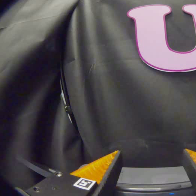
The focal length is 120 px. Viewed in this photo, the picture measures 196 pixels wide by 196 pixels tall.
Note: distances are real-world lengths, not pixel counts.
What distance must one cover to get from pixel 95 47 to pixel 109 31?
0.269 ft

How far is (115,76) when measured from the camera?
1.359 ft

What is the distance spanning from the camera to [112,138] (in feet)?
1.538

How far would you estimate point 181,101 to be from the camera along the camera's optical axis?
1.075 feet

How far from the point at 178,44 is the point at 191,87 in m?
0.174

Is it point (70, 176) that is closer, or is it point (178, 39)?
point (70, 176)

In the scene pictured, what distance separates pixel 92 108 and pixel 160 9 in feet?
1.559

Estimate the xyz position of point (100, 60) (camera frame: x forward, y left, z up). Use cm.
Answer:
(42.4, -0.1, 14.9)

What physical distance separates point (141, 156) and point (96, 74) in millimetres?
414

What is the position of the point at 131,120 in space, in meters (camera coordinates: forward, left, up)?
(0.415, -0.117, -0.092)

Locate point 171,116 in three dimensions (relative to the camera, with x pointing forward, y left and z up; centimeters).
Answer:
(34.9, -23.9, -7.1)

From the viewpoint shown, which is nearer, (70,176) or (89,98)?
(70,176)

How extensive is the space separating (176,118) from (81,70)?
39.5cm

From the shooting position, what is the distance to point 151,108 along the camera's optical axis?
377 millimetres

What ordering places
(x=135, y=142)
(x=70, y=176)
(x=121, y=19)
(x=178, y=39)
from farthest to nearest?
(x=135, y=142)
(x=121, y=19)
(x=178, y=39)
(x=70, y=176)

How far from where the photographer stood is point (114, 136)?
46.0 cm

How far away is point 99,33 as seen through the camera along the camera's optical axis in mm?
410

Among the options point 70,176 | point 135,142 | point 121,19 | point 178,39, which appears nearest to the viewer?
point 70,176

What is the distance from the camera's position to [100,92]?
0.452 m

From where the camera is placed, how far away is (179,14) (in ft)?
0.856

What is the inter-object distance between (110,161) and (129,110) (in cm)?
31.2

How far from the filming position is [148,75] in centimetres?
36.3

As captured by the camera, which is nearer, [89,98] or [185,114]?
[185,114]
